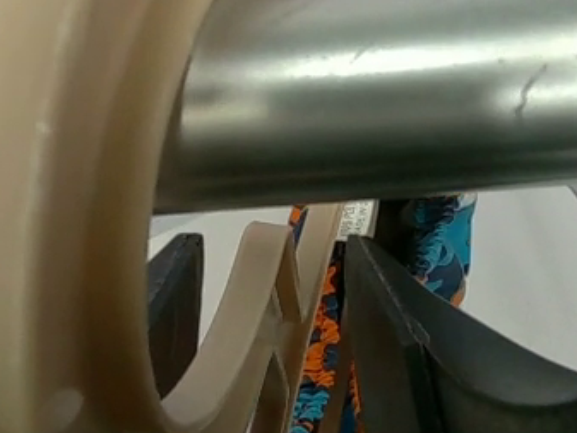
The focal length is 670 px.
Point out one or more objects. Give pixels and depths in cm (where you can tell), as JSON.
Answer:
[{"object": "hanger", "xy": [69, 177]}, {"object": "rail", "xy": [495, 74], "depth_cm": 5.4}]

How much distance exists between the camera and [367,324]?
0.11m

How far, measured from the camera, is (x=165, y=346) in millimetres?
102

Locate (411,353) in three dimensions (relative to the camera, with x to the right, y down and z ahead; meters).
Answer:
(0.015, 0.017, 0.084)

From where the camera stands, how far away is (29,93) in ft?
0.13

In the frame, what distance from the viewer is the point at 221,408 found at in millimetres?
86

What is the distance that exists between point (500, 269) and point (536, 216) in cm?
6.0

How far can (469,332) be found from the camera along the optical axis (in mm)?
91

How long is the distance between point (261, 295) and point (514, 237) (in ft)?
1.65

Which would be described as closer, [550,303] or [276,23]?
[276,23]

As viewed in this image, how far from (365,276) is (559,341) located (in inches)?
17.93

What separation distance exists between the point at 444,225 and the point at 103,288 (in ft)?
0.71

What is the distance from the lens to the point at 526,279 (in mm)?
547

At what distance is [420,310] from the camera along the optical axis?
0.10m

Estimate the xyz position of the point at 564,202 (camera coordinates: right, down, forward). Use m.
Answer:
(0.235, -0.012, 0.574)

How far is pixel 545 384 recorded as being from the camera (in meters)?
0.07

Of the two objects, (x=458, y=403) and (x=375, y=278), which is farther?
(x=375, y=278)

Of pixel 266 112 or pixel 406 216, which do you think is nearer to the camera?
pixel 266 112
